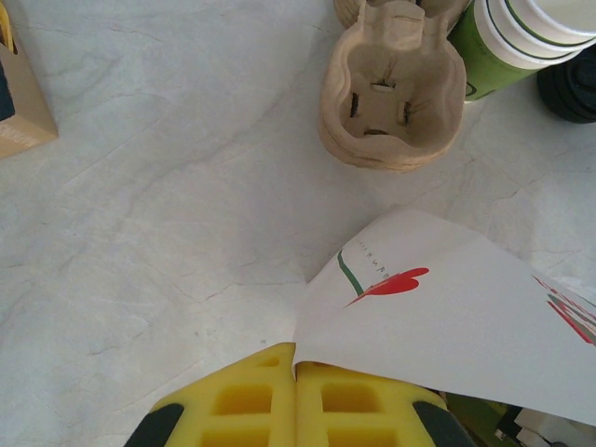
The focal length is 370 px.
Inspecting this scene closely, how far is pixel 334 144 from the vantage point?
0.283 meters

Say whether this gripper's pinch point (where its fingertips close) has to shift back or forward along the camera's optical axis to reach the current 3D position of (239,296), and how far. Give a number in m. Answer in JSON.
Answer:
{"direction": "forward", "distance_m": 0.241}

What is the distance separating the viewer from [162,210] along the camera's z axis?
1.090ft

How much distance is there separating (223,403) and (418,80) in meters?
0.306

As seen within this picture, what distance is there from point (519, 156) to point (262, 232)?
0.883 ft

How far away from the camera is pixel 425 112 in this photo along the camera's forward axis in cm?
29.6

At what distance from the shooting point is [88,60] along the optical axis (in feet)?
1.095

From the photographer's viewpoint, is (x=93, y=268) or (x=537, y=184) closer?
(x=93, y=268)

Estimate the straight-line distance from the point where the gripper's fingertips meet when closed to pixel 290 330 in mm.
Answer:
251

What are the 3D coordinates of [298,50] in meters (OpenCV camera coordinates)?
(0.006, -0.168, 0.352)

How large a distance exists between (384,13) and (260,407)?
0.296 meters

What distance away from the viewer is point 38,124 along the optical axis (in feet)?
0.977

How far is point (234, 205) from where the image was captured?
338 mm

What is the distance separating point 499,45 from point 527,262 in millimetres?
213

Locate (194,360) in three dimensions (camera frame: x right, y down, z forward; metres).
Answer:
(-0.089, 0.122, 0.327)

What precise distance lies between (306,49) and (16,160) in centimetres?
28.5

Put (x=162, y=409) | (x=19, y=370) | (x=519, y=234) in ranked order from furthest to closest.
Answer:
1. (x=519, y=234)
2. (x=19, y=370)
3. (x=162, y=409)

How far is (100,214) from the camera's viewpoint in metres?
0.327

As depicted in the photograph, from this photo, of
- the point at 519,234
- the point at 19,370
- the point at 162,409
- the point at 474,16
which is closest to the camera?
the point at 162,409

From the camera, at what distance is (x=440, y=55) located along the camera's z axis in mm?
284

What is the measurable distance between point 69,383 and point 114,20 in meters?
0.331

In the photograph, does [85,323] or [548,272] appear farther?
[548,272]

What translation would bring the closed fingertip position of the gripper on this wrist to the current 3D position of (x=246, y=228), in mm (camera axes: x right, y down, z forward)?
(-44, -32, 245)

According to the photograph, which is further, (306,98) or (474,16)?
(306,98)

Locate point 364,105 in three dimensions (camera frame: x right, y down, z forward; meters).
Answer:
(0.062, -0.103, 0.315)

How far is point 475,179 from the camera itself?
0.361 metres

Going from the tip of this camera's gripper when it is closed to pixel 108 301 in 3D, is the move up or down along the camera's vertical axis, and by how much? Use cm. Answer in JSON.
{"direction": "down", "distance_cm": 3.3}
